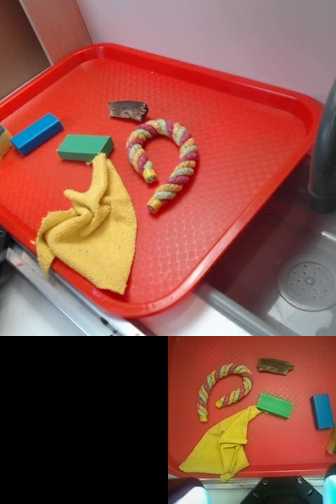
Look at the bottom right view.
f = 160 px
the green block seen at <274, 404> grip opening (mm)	28
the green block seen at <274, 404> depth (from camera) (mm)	257
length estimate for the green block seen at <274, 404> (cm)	5.8
